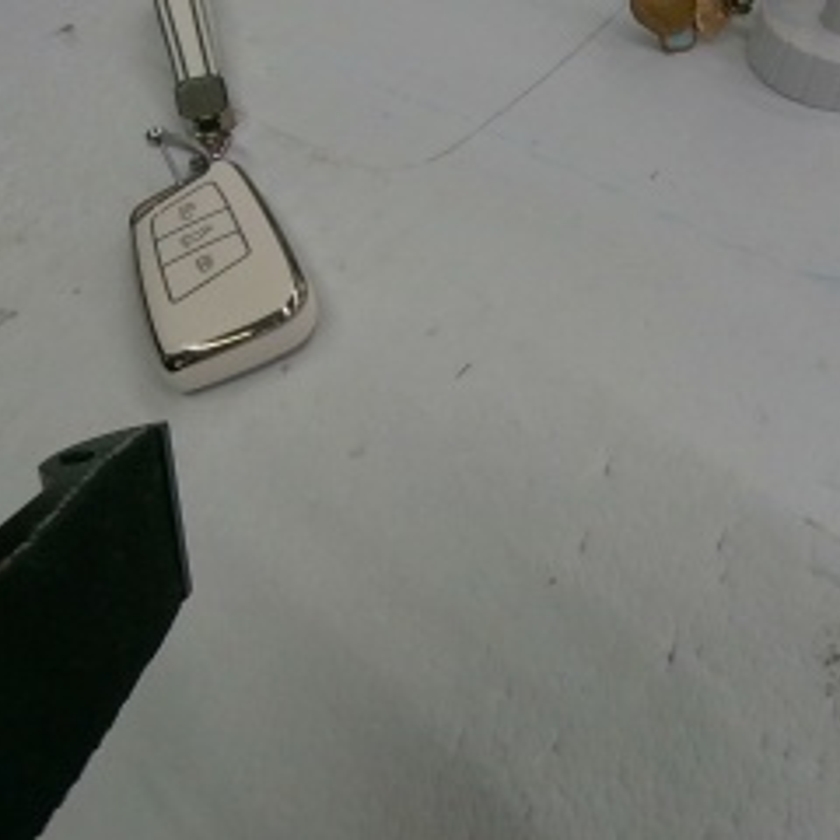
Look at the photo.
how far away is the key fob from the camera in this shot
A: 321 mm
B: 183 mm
B
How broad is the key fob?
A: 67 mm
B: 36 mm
B
